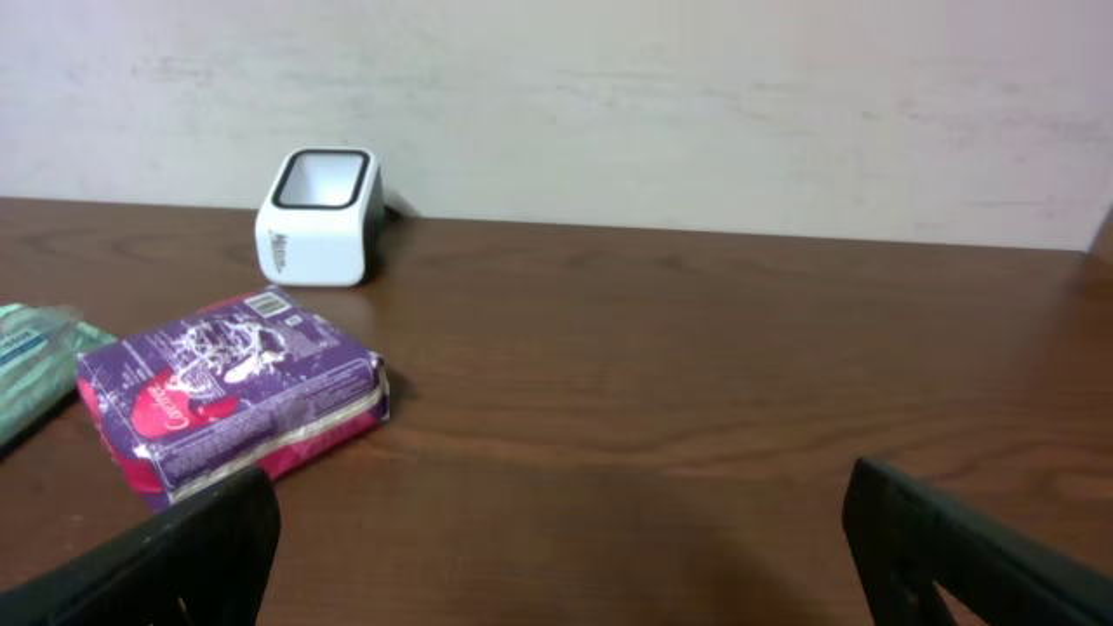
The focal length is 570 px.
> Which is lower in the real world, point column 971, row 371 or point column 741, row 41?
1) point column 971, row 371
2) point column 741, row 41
1
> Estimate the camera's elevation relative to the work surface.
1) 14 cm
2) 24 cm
2
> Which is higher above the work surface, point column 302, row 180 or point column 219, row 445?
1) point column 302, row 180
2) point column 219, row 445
1
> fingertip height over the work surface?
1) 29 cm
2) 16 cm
2
